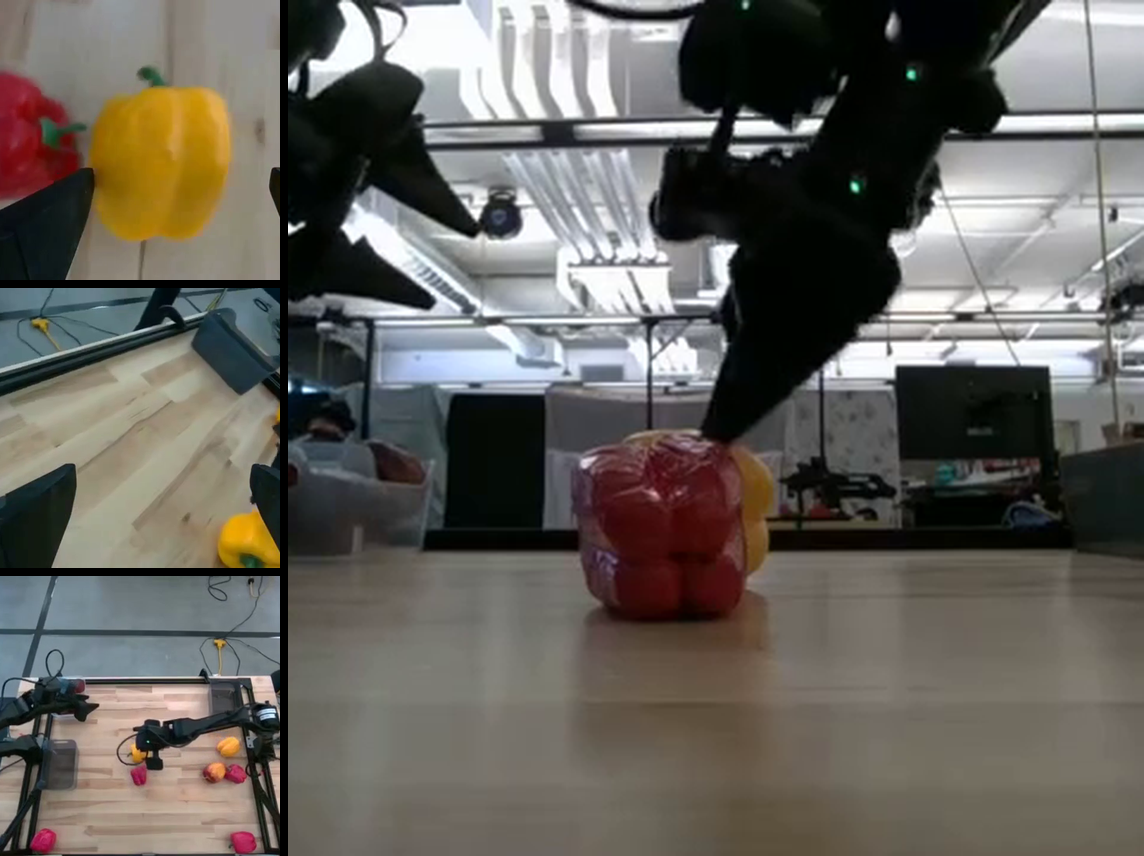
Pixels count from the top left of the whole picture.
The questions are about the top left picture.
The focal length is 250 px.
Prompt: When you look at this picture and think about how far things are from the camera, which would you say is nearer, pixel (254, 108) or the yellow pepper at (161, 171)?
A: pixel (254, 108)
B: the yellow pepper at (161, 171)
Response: B

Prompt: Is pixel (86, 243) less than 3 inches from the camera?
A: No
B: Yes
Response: A

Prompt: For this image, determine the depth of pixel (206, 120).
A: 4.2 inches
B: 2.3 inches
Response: A

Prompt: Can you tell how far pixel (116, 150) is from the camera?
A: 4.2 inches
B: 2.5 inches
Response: A

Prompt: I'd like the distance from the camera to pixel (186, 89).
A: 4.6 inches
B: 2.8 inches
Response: A

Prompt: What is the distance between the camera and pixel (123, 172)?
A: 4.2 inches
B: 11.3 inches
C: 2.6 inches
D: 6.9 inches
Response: A

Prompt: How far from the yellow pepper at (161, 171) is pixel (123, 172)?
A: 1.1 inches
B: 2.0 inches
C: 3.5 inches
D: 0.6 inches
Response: D

